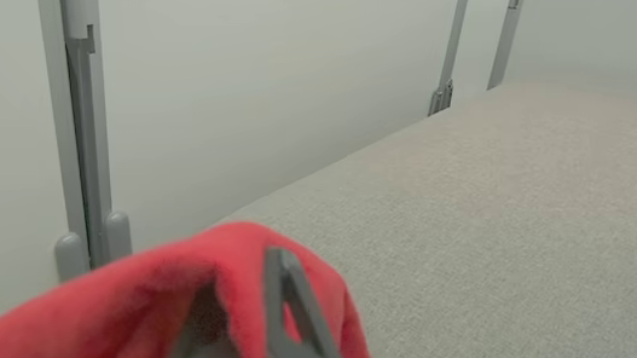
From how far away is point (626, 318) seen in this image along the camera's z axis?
491 mm

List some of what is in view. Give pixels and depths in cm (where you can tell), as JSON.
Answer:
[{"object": "red garment", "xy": [76, 354]}, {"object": "seat", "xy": [584, 269], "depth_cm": 54.7}]

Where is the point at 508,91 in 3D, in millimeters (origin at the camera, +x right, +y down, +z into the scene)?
(337, -155, 1098)

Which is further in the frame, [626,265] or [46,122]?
[46,122]

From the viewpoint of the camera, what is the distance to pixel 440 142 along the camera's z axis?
822mm

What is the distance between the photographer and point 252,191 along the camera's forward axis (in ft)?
3.516

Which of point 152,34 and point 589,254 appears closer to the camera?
point 589,254

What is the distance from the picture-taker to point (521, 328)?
47.0cm

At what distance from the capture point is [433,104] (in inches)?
63.86

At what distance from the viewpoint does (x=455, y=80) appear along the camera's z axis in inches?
65.29

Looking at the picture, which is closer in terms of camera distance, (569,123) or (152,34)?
(152,34)

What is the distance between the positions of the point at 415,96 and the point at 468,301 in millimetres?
1060

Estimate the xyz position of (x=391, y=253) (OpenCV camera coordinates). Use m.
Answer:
(0.067, 0.070, 0.554)

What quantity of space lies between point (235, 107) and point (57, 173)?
1.065 ft

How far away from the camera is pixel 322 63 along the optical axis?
1.113 metres

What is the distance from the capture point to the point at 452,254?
55.4 cm

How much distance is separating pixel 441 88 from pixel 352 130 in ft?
1.426

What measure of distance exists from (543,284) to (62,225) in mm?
572
